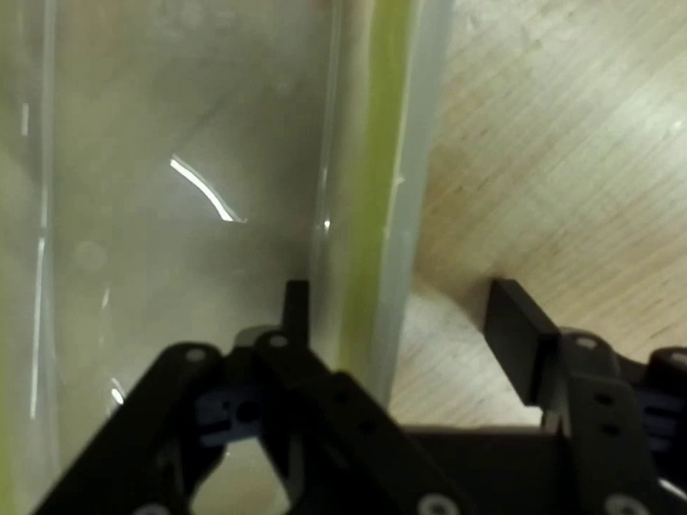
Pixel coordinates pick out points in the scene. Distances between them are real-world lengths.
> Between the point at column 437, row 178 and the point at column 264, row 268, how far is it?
Straight-line distance, the point at column 264, row 268 to the point at column 437, row 178: 6.1 centimeters.
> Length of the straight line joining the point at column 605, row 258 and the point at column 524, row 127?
Between the point at column 605, row 258 and the point at column 524, row 127, the distance is 4.9 centimeters.
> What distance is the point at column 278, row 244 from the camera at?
Seen from the camera, the point at column 278, row 244 lies at a depth of 16.6 centimeters.
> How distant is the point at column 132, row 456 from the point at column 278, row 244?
distance from the point at column 278, row 244 to the point at column 132, row 456 is roughly 9.1 centimeters
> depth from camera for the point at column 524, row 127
From where the picture was taken, the point at column 524, row 127 is about 15.8 centimeters away.
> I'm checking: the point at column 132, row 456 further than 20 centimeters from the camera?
No
